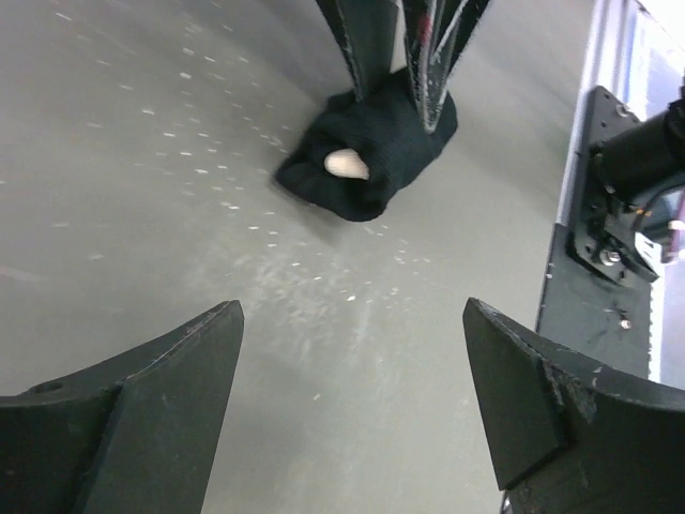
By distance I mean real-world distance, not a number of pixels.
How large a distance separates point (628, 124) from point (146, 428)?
0.485m

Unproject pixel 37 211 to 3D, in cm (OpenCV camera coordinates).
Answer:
(-13.1, -2.0, 17.5)

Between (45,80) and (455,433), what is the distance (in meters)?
0.274

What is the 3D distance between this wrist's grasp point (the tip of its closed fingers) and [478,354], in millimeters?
46

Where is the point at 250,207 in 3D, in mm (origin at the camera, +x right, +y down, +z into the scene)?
(-51, -26, 219)

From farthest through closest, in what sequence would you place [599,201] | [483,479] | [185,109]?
[599,201] > [483,479] > [185,109]

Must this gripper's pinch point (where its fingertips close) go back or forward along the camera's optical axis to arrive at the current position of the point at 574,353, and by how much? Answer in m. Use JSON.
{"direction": "back", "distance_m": 0.054}

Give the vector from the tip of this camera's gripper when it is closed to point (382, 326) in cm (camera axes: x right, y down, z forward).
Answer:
(1.8, 1.9, 8.6)

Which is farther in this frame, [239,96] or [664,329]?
[664,329]

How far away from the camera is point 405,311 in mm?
245

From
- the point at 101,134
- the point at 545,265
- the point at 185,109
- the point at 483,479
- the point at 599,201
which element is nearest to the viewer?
the point at 101,134

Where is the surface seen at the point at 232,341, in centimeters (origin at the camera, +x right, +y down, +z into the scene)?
(-3.9, 2.8, 14.0)

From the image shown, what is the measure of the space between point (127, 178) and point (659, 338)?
403mm

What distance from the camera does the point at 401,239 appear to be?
0.258 m

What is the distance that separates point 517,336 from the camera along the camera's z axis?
106 mm

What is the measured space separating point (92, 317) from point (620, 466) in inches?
7.29

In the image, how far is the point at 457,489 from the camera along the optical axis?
0.228 m

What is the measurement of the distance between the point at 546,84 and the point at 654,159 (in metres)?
0.119

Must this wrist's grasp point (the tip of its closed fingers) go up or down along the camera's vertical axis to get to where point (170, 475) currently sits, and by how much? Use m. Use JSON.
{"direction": "down", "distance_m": 0.030}

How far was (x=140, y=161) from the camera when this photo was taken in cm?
19.9

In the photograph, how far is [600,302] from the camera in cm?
32.0

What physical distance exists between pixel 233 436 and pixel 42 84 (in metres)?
0.182

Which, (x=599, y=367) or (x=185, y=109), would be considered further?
(x=185, y=109)

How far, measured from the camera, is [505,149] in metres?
0.328

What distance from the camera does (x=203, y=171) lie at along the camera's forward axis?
212 mm

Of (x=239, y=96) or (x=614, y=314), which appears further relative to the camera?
(x=614, y=314)

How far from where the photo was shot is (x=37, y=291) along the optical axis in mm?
167
